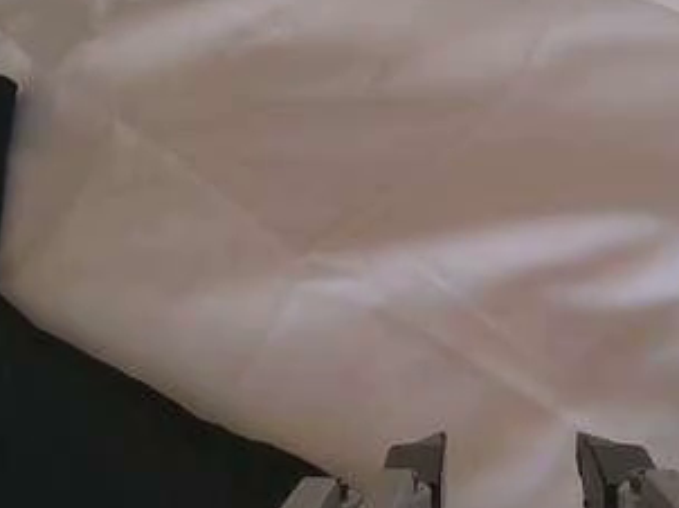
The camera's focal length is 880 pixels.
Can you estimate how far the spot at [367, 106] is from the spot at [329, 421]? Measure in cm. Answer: Around 16.6 centimetres, point to point.
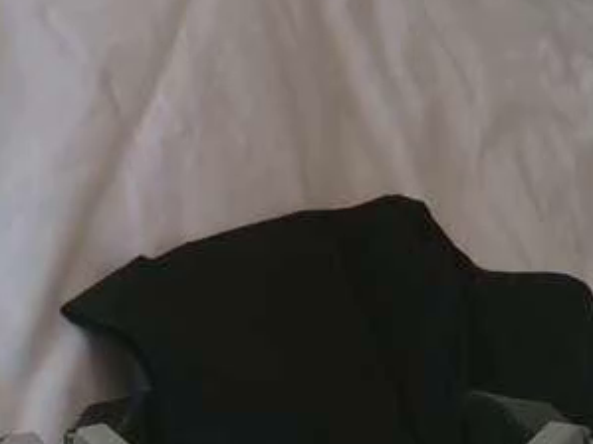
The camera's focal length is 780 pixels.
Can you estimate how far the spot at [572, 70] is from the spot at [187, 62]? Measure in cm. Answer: Around 52.3 centimetres, point to point.
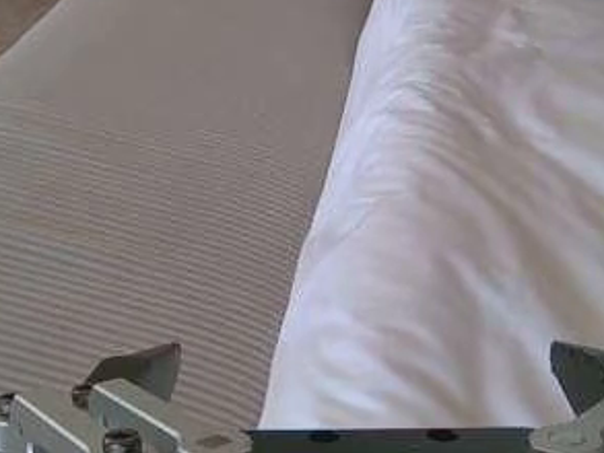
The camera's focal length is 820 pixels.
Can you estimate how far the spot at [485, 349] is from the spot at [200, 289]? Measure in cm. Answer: Around 31.5 centimetres, point to point.
